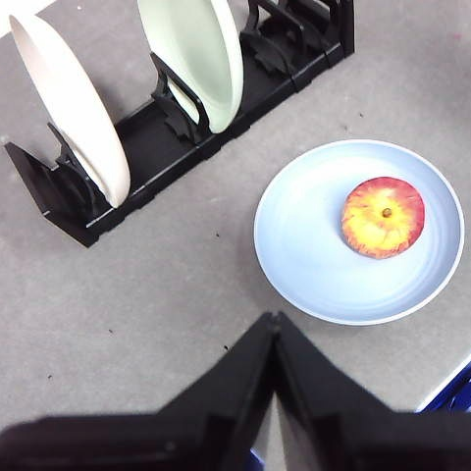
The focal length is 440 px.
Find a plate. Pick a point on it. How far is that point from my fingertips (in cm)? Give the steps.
Where the fingertips would meet: pixel (276, 343), depth: about 12.3 cm
Plate: pixel (305, 244), depth: about 45.1 cm
Forward = object depth - fingertip depth = 45.1 - 12.3 = 32.8 cm
Right of the fingertips: about 3.2 cm
Down from the fingertips: about -2.1 cm
Straight-line distance = sqrt(forward^2 + right^2 + down^2) = sqrt(32.8^2 + 3.2^2 + (-2.1)^2) = 33.0 cm
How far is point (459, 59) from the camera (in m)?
0.518
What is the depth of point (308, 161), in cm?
47.4
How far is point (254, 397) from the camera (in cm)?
8.9
